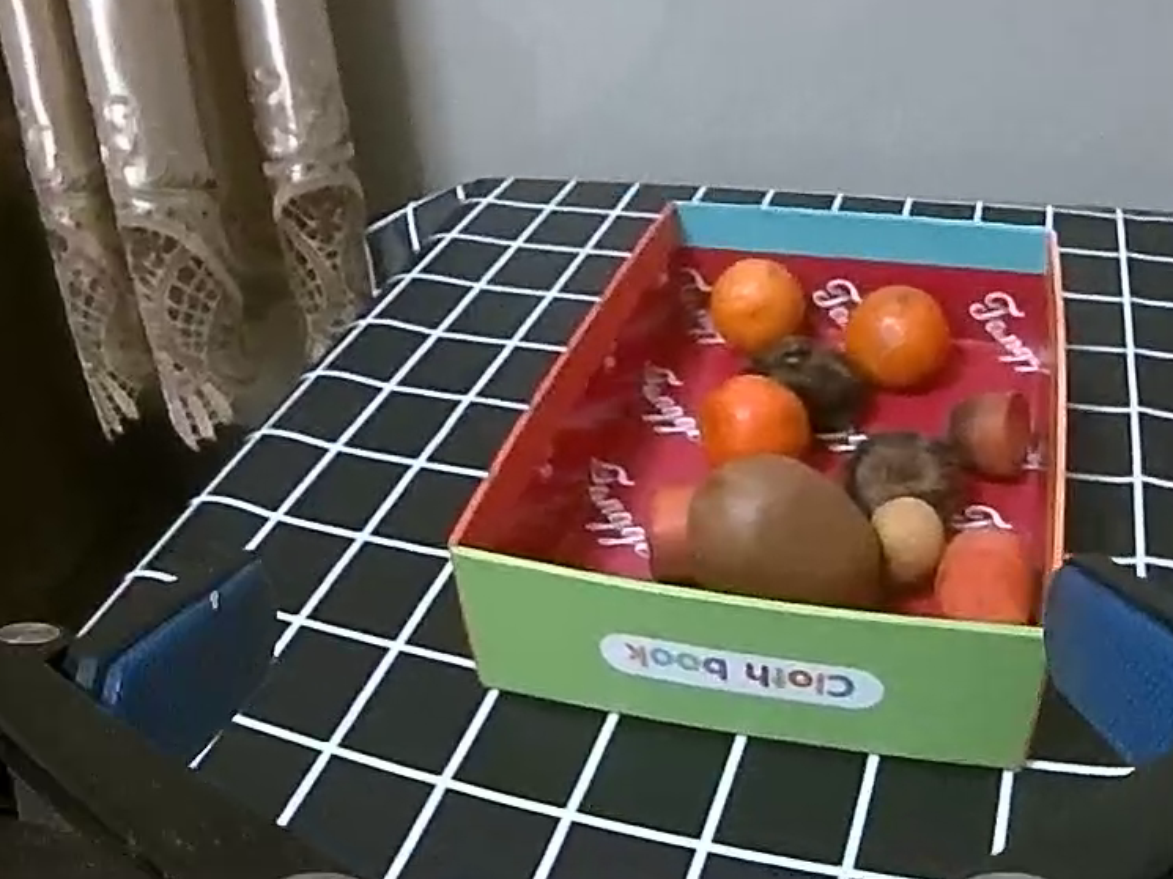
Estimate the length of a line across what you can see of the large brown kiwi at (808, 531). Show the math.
Actual span: about 5.8 cm
Endpoints: (688, 517), (878, 540)
Span in pixels = sqrt((878 - 688)^2 + (540 - 517)^2) = 191 px
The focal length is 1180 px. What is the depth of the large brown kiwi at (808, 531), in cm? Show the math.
Depth = focal length * actual span / span in pixels = 1180 * 5.8 / 191 = 35.8 cm
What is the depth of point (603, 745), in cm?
32.5
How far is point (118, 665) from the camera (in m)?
0.091
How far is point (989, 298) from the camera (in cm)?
49.1
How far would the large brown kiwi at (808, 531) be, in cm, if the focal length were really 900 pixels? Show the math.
Depth = focal length * actual span / span in pixels = 900 * 5.8 / 191 = 27.3 cm
